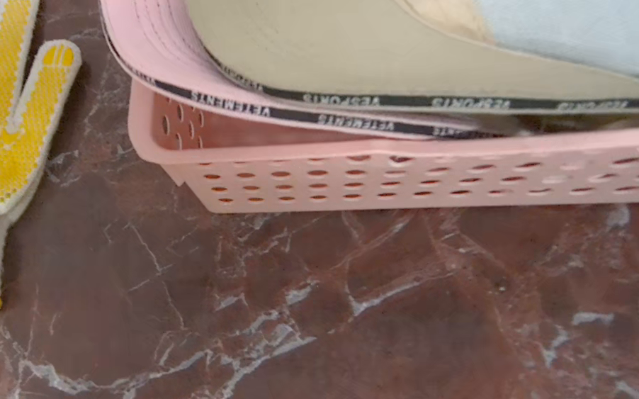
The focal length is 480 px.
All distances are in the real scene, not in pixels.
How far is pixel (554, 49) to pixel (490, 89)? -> 0.060 m
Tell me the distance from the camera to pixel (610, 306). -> 0.243 m
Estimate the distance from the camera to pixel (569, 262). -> 0.249 m
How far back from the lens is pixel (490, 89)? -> 0.159 m
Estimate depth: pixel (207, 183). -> 0.215 m
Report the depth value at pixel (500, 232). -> 0.254 m
